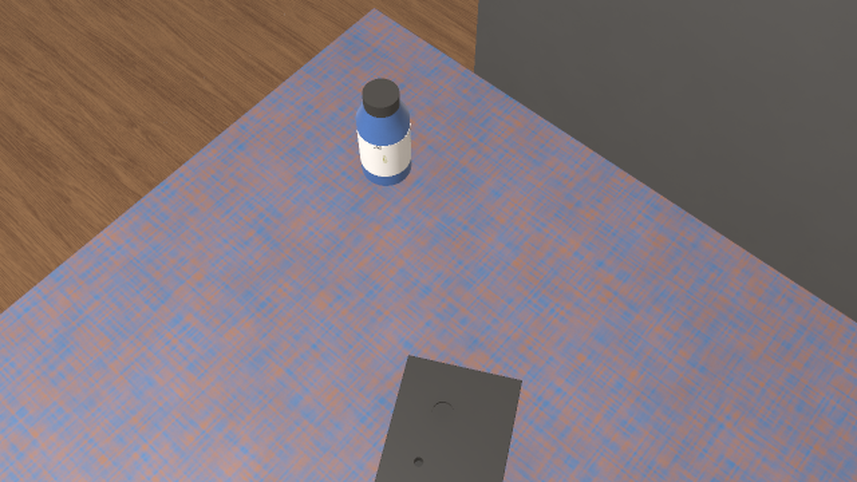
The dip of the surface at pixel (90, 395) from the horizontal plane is 0 degrees.
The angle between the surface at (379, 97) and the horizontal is 0 degrees.
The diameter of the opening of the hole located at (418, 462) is 0.007 m.
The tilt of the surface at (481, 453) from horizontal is 0 degrees.
